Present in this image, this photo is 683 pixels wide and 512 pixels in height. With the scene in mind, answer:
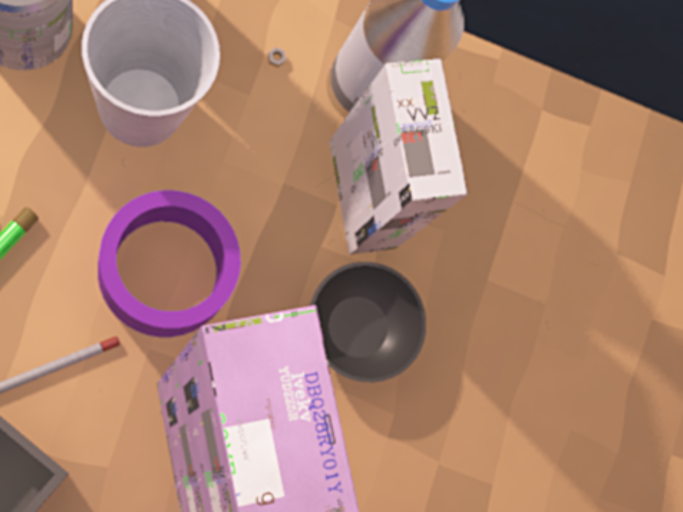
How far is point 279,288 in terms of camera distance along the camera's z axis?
848mm

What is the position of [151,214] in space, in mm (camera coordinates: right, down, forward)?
(-137, -30, 806)

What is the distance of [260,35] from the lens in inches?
34.95

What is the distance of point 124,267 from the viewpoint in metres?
0.824

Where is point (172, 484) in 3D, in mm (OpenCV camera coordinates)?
(-121, 163, 800)

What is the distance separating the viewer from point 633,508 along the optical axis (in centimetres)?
87.8

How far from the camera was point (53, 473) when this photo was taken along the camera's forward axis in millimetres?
779

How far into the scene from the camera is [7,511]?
30.19 inches

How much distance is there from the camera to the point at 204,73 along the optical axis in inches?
30.73

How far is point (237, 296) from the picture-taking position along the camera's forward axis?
33.04 inches

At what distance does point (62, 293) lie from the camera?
809mm
